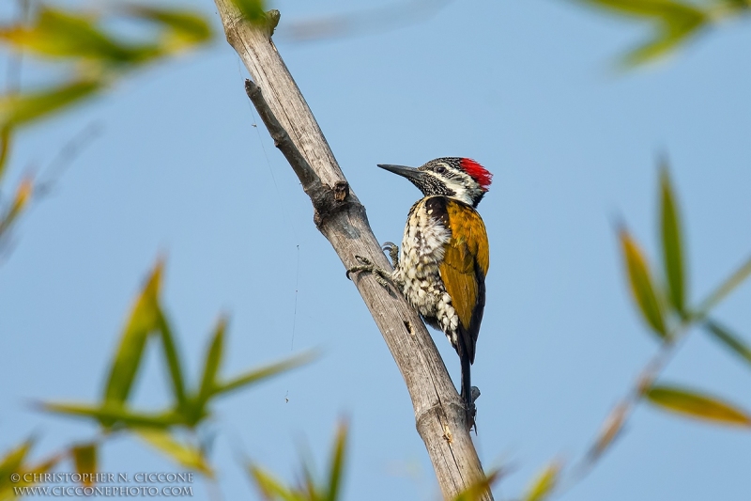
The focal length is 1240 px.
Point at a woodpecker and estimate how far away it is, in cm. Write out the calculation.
Location: (445, 255)
Edges: (437, 159), (469, 426)
Size in the image = sqrt((469 - 437)^2 + (426 - 159)^2) = 269 px
Real size ≈ 25.0 cm
Distance = focal length * real size / size in the image = 1240 * 25.0 / 269 = 115.2 cm
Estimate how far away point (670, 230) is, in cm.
57.4
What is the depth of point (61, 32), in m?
0.557
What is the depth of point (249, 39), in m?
0.973
